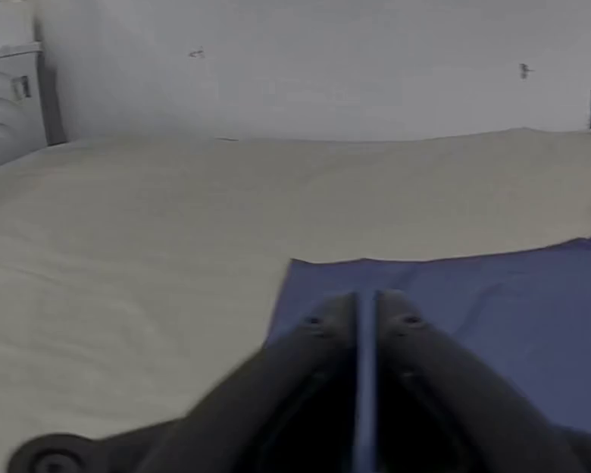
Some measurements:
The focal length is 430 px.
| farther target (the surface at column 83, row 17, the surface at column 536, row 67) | the surface at column 83, row 17 |
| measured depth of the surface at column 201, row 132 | 1338 millimeters |
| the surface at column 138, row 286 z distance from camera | 571 millimeters |
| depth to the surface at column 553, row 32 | 934 millimeters |
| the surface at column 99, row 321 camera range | 507 millimeters |
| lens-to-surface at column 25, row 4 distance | 1179 millimeters |
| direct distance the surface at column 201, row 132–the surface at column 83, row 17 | 610 millimeters |
